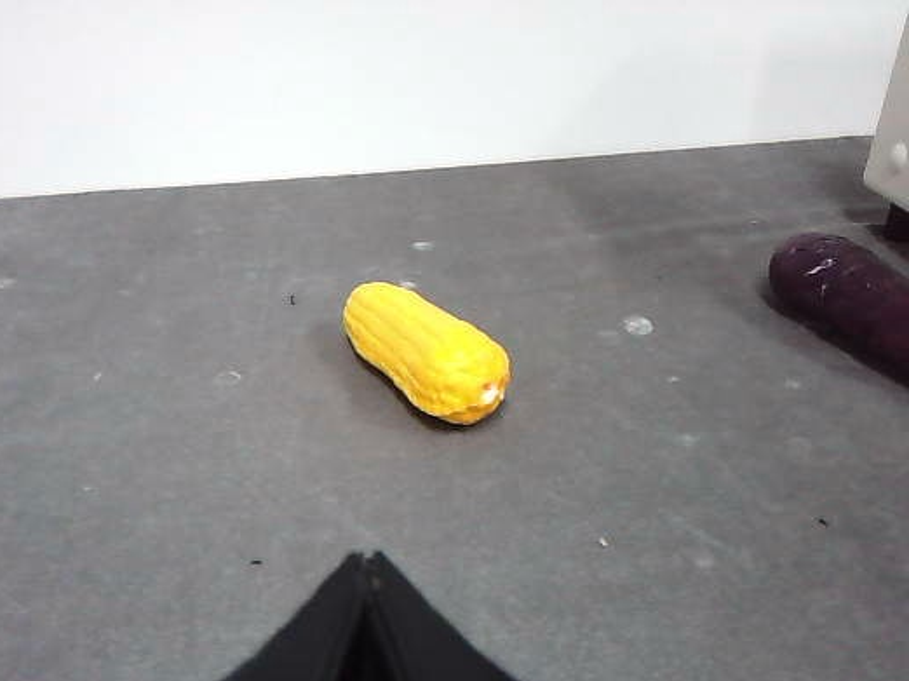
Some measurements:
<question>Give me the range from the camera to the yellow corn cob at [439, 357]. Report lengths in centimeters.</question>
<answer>about 36.1cm</answer>
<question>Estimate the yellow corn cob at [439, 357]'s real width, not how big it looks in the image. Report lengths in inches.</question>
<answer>about 1.8in</answer>
